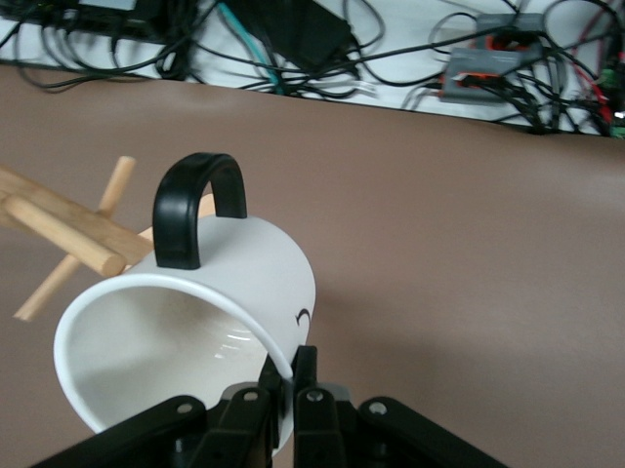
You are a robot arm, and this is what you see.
Q: Is it the case that the pegs at (68,238) is closer to the camera than the cup at (244,283)? Return a boolean.
A: False
Q: please estimate depth for the handle at (178,219)
Tell me briefly.
A: About 129 millimeters.
Q: what is distance of the point at (287,341) to the camera
Answer in a sentence.
A: Its depth is about 141 millimeters.
Q: Camera-to-point at (195,421) range? Tell me briefly.
A: 108 millimeters from the camera.
Q: Not the pixel distance, the real one: how far is the handle at (178,219) from the cup at (244,283)? Tell me briefly.
A: About 32 millimeters.
Q: Determine whether the point at (604,198) is positioned at a distance of less than 280 millimeters from the camera. Return a boolean.
A: False
Q: Between the pegs at (68,238) and the point at (175,71), how far is it? Tell me briefly.
A: Approximately 432 millimeters.
Q: distance from camera to the point at (175,71)? Tell me briefly.
A: Somewhere near 526 millimeters.
